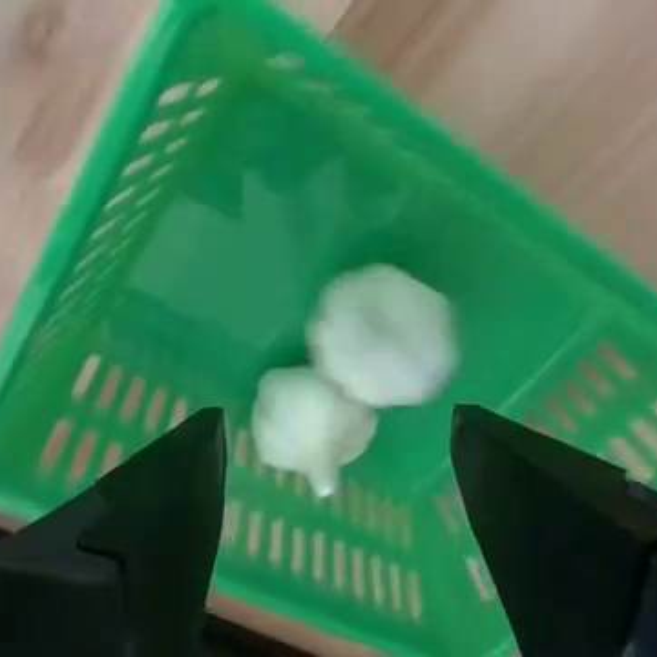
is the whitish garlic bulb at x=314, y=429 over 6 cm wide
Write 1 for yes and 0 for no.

0

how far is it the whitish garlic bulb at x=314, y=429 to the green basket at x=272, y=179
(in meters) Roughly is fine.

0.07 m

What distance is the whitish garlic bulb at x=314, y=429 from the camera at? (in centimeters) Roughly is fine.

16 cm

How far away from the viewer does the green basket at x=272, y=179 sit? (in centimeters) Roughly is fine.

15 cm

